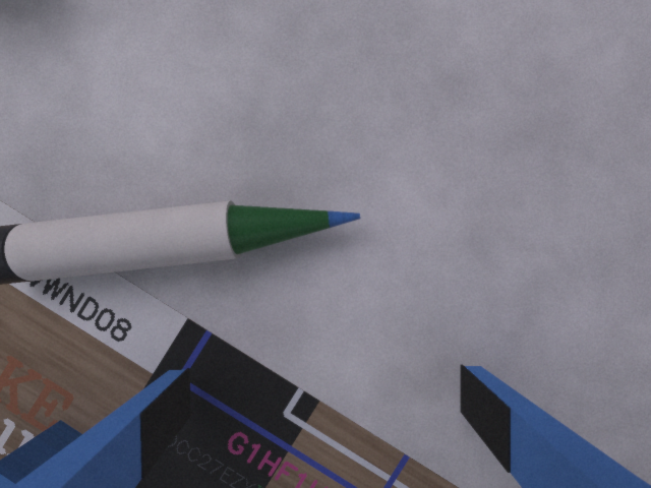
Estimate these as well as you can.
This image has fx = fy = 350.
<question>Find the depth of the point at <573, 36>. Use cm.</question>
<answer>I'd estimate 12.2 centimetres.</answer>
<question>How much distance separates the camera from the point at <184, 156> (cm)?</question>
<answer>12.2 centimetres from the camera.</answer>
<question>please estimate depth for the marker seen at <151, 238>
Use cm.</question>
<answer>I'd say 10.3 centimetres.</answer>
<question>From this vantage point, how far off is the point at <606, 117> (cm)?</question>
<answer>It's roughly 12.2 centimetres from the lens.</answer>
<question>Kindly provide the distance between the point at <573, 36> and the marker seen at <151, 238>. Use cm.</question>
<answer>About 15.8 centimetres, straight-line.</answer>
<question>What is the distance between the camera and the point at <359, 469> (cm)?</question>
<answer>I'd say 12.1 centimetres.</answer>
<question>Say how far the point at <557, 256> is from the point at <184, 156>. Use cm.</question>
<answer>It's about 13.6 centimetres.</answer>
